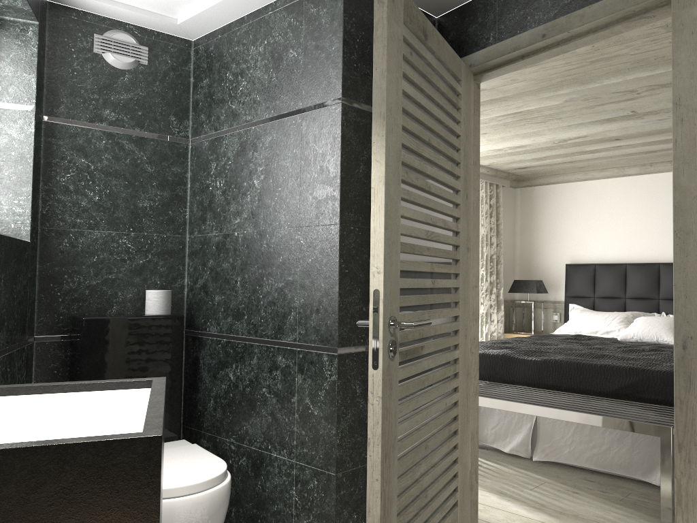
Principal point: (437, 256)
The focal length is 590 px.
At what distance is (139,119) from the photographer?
335cm

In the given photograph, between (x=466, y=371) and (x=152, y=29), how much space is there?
2.62 meters

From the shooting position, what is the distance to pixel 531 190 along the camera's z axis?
26.7 feet

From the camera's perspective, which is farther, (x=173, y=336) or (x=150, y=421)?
(x=173, y=336)

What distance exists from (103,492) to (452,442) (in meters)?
1.72

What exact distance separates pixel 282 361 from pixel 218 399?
0.62m

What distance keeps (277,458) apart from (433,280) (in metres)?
1.23

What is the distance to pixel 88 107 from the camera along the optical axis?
125 inches

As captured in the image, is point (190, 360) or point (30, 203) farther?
point (190, 360)

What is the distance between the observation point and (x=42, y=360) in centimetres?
301

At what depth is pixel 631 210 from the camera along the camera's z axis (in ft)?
23.7

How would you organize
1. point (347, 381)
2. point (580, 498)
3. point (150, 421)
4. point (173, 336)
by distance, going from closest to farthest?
point (150, 421), point (347, 381), point (173, 336), point (580, 498)

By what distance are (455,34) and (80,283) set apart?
7.75 feet

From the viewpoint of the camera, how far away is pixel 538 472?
14.1ft

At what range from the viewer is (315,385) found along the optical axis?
2.72 meters

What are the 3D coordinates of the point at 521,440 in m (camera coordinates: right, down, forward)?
(0.66, 1.44, 4.65)

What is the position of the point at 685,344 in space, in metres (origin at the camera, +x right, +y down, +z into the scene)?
(0.87, 0.31, 2.08)

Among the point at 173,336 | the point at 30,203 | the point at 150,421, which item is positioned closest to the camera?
the point at 150,421

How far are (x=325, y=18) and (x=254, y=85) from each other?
595mm

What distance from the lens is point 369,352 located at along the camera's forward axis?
200cm

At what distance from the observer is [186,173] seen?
3513 mm

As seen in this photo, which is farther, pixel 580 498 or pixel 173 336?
pixel 580 498

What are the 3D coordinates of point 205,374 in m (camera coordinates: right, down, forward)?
(-1.29, 0.66, 3.32)
